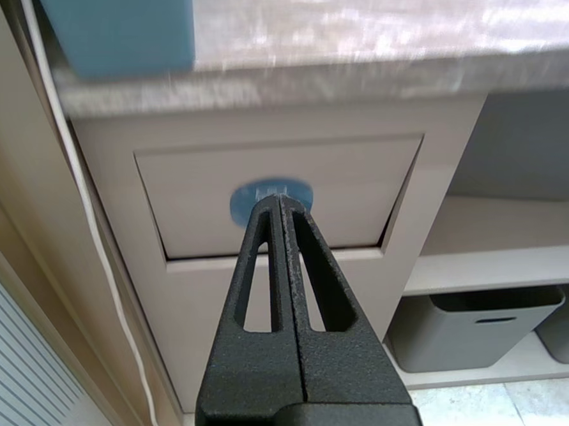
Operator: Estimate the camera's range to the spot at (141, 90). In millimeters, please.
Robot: It's about 328 mm away.
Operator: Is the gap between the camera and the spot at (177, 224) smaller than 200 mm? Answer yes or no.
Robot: No.
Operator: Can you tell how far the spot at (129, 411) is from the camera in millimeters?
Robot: Close to 755 mm.
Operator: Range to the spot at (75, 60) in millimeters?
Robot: The spot at (75, 60) sits about 294 mm away.
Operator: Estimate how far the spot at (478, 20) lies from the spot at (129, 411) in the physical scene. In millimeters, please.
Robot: It comes to 807 mm.
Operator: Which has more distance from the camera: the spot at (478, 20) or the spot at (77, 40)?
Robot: Farther: the spot at (478, 20)
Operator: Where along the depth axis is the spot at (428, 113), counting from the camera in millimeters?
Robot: It's about 432 mm away.
